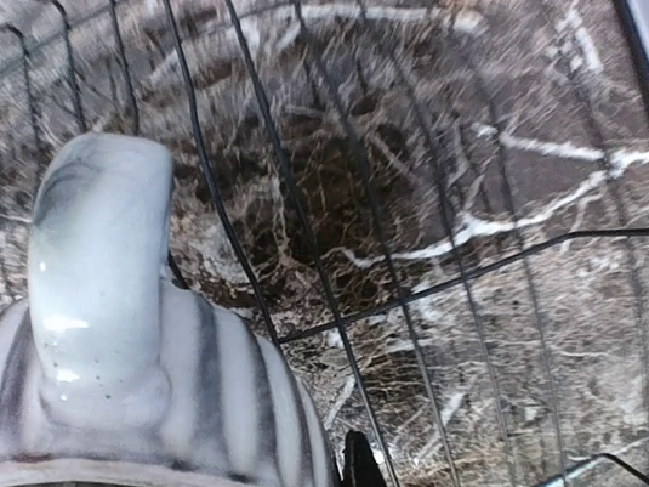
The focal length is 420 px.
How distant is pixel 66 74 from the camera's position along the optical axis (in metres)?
0.18

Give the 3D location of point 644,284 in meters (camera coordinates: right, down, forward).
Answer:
(0.180, 0.024, 0.185)

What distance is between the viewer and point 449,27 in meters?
0.18

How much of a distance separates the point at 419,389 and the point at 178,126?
16.5cm

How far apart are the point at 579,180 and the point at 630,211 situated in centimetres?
4.0

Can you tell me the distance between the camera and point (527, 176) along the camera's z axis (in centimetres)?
18.2

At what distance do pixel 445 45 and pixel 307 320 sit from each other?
0.476 ft

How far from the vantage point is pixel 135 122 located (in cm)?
17.8

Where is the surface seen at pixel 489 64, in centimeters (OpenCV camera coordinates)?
(8.1, -8.7, 18.0)

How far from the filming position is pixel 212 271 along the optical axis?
18.1 cm

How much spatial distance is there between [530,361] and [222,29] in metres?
0.22

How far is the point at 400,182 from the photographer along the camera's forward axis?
0.18 m

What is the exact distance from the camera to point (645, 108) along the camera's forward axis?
182 millimetres

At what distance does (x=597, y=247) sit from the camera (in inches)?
7.25

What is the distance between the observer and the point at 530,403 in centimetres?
18.6

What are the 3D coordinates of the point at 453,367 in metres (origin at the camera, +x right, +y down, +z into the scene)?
(0.061, 0.058, 0.184)

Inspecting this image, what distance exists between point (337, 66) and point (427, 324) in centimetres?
12.5

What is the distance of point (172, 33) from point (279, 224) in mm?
109
